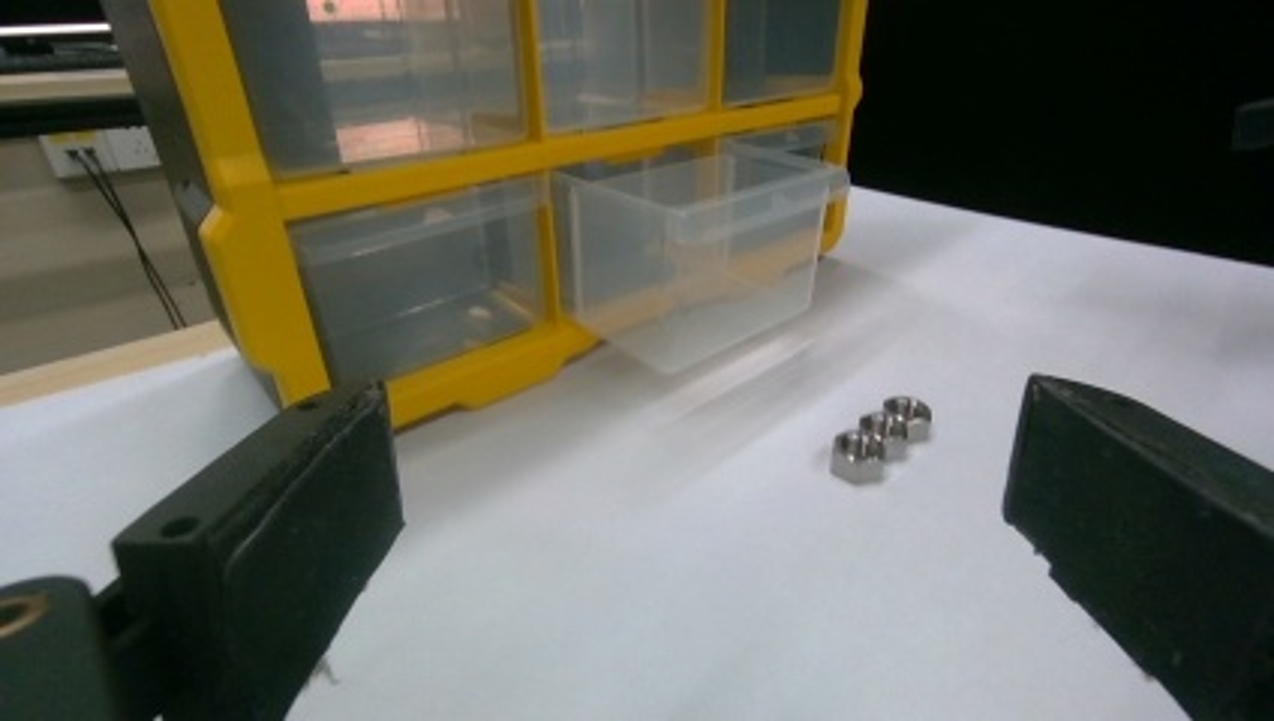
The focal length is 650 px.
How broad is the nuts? 23 mm.
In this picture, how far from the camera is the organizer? 281 mm.
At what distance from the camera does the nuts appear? 286 mm.
